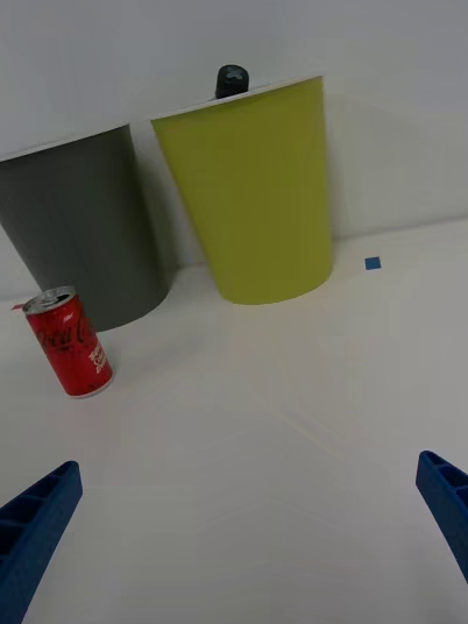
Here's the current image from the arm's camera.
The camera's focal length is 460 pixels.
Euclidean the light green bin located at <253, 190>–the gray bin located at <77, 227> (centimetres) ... 21.0
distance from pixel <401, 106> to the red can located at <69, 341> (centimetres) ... 49.7
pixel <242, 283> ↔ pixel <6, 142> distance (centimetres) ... 40.6
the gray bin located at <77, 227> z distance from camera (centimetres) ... 53.9
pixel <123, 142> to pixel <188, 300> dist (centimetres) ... 21.1
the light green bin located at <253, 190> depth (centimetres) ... 48.7
